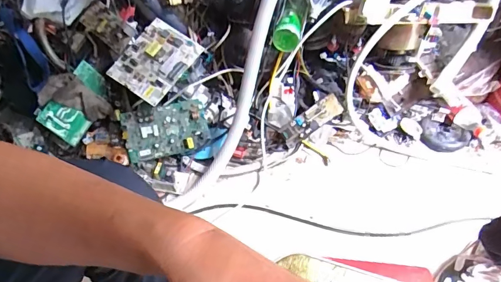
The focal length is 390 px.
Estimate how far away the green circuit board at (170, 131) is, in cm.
98.4
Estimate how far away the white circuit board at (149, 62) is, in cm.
94.9
